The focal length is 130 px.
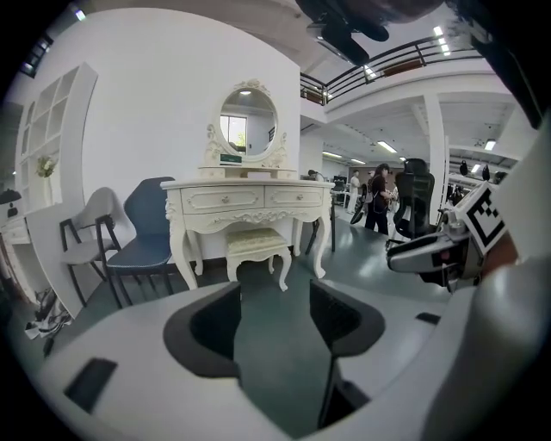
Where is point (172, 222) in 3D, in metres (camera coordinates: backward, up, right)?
(-0.410, -0.009, -0.381)

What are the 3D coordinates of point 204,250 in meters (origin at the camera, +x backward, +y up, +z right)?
(-0.822, -0.208, -0.487)

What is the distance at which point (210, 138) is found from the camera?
0.629 meters

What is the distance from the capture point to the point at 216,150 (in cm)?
66.1

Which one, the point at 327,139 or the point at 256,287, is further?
the point at 327,139

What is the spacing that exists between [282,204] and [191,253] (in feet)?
2.291

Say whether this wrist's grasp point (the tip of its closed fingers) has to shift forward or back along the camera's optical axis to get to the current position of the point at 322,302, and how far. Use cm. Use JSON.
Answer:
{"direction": "back", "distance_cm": 3.7}

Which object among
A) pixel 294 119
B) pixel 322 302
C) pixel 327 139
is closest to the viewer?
pixel 322 302

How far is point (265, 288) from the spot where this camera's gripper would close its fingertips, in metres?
0.720

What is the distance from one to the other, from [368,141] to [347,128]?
0.813 metres

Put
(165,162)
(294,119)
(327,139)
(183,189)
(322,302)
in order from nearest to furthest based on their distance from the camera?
(322,302)
(183,189)
(165,162)
(294,119)
(327,139)

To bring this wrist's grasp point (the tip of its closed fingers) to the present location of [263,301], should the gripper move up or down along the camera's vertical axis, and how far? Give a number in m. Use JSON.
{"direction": "down", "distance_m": 0.393}

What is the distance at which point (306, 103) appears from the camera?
1.701 meters

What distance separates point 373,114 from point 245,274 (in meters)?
2.740

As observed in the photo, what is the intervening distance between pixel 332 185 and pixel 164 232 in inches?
37.73

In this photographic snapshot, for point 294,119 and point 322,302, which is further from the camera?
point 294,119

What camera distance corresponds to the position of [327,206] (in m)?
0.666

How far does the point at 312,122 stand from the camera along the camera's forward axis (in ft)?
6.474

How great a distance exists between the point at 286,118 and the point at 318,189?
0.604m

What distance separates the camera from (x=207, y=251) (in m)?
0.835

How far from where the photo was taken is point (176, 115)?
50.8 cm

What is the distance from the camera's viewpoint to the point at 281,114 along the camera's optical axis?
0.754 metres

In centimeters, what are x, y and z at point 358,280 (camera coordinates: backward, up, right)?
(-75.0, -41.3, 57.3)

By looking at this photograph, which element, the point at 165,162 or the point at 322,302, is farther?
the point at 165,162

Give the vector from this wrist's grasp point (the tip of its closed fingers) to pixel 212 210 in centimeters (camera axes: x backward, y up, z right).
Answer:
(-35.7, 9.0, -24.7)

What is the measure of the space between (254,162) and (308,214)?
466mm

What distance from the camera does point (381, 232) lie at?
1443 mm
